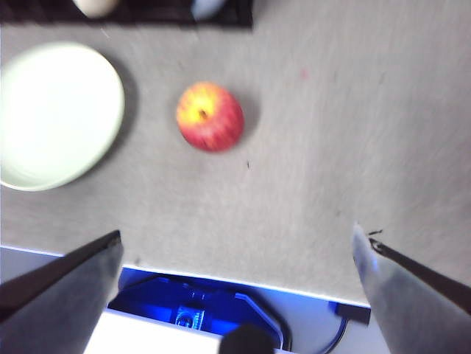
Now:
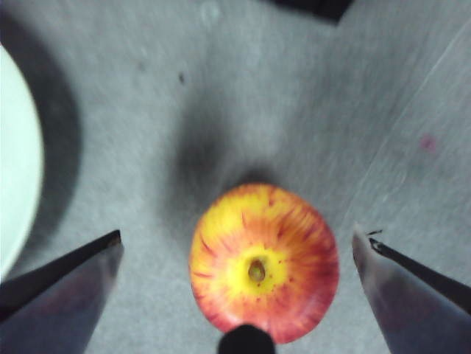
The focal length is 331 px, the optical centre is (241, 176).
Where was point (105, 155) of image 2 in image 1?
[148, 104]
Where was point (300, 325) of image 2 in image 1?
[221, 130]
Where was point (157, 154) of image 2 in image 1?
[171, 100]
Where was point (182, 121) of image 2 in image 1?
[182, 85]
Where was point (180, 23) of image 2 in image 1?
[180, 45]
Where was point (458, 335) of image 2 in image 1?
on the gripper
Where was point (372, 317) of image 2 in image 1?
[282, 162]
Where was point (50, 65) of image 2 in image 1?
[125, 71]
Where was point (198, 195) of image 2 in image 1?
hidden
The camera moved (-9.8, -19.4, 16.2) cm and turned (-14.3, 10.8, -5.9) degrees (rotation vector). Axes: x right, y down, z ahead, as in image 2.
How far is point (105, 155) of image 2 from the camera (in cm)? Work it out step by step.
Match in image 1: (148, 104)
Lens distortion: small
Corrected for the turn = (148, 104) rotated by (14.3, -10.8, 5.9) degrees = (76, -15)
Disparity in y = -15 - 155 = -170 px
Pixels from centre = -15 - 176 = -191 px
Depth = (focal length * move down - pixels from centre * move ahead) / disparity = (331 * (-19.4) - (-191) * 16.2) / (-170) = (-6421.4 - (-3094.2)) / (-170) = -3327.2 / (-170) = 19.6 cm
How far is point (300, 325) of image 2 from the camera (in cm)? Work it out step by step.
Match in image 1: (221, 130)
Lens distortion: small
Corrected for the turn = (221, 130) rotated by (14.3, -10.8, 5.9) degrees = (163, 32)
Disparity in y = 32 - 325 = -293 px
Pixels from centre = 32 - 176 = -144 px
Depth = (focal length * move down - pixels from centre * move ahead) / disparity = (331 * (-19.4) - (-144) * 16.2) / (-293) = (-6421.4 - (-2332.8)) / (-293) = -4088.6 / (-293) = 14.0 cm
